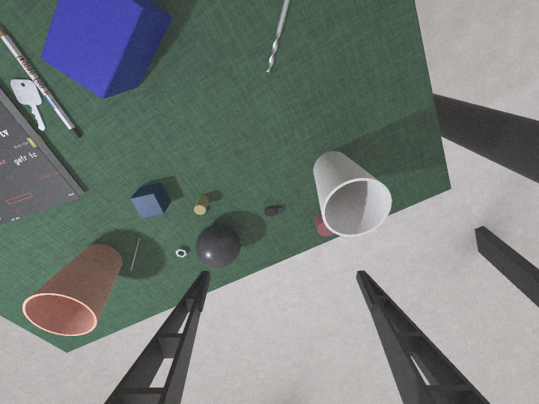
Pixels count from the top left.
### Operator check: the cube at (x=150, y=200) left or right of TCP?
Left

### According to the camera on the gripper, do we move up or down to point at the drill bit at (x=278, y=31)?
Up

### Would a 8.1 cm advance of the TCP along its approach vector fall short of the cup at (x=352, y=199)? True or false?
True

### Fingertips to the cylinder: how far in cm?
About 26 cm

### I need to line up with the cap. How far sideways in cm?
10 cm to the left

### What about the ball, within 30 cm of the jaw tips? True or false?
True

